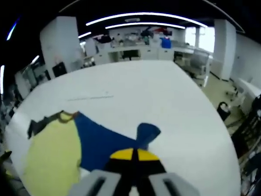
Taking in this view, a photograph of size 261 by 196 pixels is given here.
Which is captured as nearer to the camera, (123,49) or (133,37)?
(123,49)

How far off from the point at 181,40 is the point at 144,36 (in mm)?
2462

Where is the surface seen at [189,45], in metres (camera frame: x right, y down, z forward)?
(3.224, -3.061, 3.798)

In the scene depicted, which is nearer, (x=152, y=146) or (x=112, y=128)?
(x=152, y=146)

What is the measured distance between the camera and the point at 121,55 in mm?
2989

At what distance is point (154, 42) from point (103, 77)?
1.978 m

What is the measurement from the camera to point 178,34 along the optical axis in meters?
4.435

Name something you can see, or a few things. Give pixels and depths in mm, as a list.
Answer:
- pale strip [90,97]: 429 mm

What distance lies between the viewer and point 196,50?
1687 millimetres

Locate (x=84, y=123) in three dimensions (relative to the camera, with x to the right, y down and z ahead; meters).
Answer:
(-0.165, 0.088, 0.291)

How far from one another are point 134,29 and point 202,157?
6.902 meters

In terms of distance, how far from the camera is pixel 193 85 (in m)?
0.430

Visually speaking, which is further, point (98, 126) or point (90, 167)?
point (98, 126)

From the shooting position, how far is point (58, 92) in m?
0.574

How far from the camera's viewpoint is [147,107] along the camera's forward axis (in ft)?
1.081

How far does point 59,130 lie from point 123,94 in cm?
32.1

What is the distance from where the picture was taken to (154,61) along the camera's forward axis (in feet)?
2.727

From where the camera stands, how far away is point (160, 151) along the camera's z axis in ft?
0.632
